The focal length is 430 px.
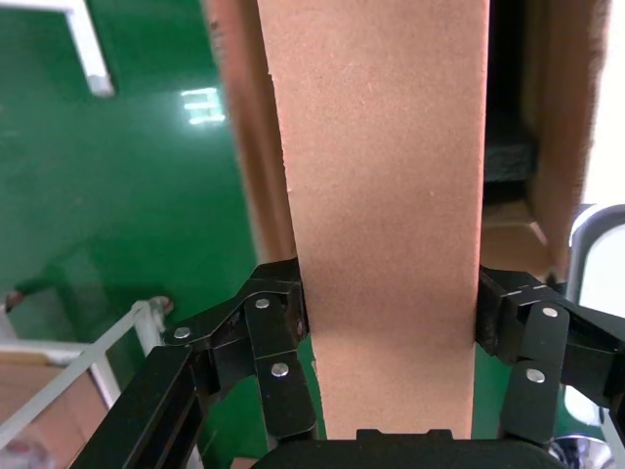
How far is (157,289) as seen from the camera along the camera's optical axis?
2.04 meters

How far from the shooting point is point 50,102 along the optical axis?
171.2cm

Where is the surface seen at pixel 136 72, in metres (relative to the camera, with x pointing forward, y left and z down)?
(1.570, 0.625, -0.577)

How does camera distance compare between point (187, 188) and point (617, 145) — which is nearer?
point (617, 145)

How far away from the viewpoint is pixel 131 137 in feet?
5.55

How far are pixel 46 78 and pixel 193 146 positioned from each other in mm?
604

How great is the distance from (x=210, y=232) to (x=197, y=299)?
1.267 feet

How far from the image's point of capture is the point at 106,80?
62.69 inches

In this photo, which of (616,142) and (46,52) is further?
(46,52)

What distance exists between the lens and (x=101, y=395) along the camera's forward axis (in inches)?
55.28

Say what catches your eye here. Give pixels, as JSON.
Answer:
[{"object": "small box", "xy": [380, 194]}]

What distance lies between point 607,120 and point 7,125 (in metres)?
2.09

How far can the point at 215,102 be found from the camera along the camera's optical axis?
153.2 centimetres

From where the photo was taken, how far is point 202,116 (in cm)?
157.0

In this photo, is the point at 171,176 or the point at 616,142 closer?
the point at 616,142

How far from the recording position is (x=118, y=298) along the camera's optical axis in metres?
2.15

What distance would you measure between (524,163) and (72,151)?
5.976 feet

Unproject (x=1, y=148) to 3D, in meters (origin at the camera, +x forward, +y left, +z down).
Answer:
(1.873, 1.292, -0.360)
